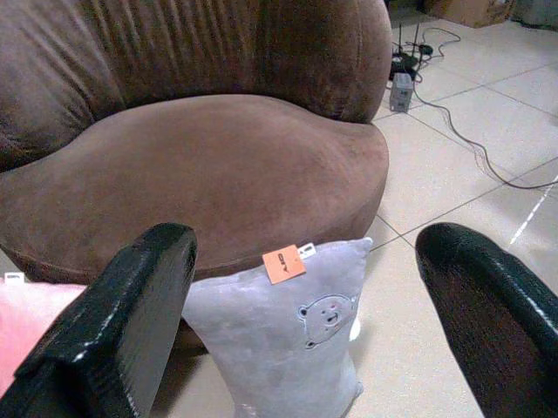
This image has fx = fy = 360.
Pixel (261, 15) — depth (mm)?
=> 834
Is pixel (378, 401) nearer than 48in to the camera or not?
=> Yep.
